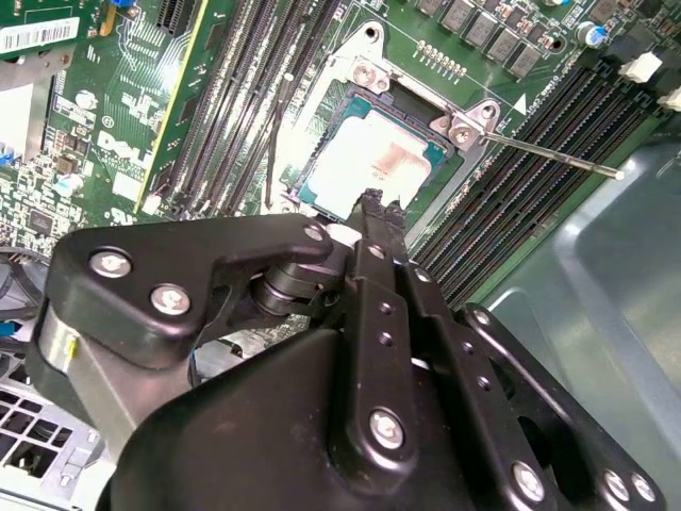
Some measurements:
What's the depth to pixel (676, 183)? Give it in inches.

6.2

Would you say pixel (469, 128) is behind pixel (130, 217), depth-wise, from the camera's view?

Nope

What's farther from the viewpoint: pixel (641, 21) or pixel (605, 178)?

pixel (605, 178)

